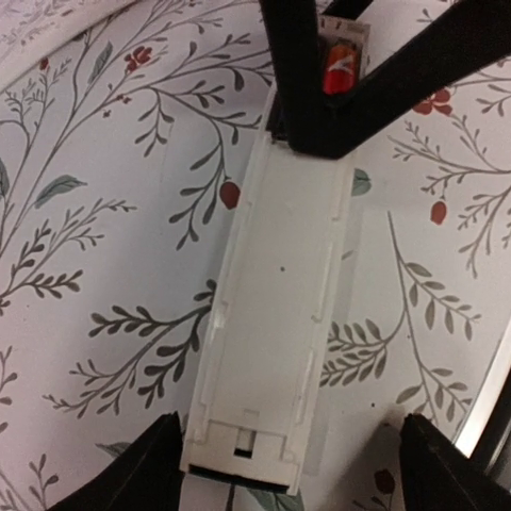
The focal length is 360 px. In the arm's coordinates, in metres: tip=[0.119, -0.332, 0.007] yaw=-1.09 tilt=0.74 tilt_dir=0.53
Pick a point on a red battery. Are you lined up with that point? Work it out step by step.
Red battery: pixel (340, 79)
Spot straight below the gripper: (291, 434)
Gap right in the picture ≈ 0.017 m
Gap up in the picture ≈ 0.104 m
Picture right, in the arm's axes = (cos(yaw), sin(yaw)) = (cos(-1.09), sin(-1.09)) = (0.462, -0.887)
Picture up, in the arm's axes = (-sin(yaw), cos(yaw)) = (0.887, 0.462)
Move = gap right × picture right + gap up × picture up = 0.017 × (0.462, -0.887) + 0.104 × (0.887, 0.462) = (0.100, 0.033) m
Target = tip + move = (0.119, -0.332) + (0.100, 0.033) = (0.219, -0.299) m
Distance to move = √(0.100² + 0.033²) = 0.105 m
Lined up (within 0.02 m)? 0.105 ≥ 0.02, so no
